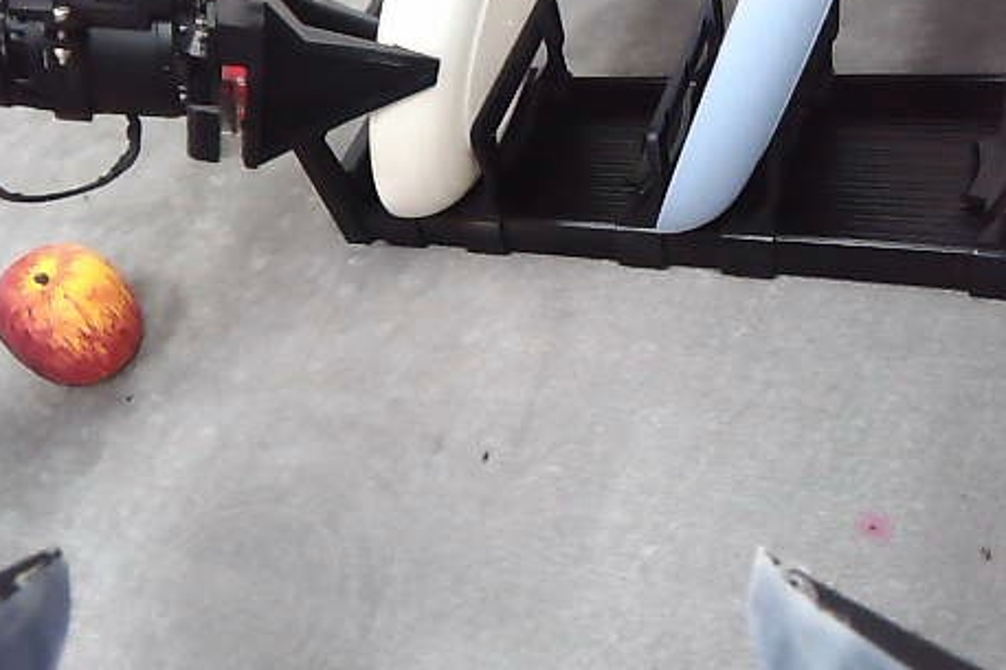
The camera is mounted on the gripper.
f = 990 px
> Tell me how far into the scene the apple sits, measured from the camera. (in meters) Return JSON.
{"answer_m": 0.508}
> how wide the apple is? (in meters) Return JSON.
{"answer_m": 0.080}
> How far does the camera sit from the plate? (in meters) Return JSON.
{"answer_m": 0.397}
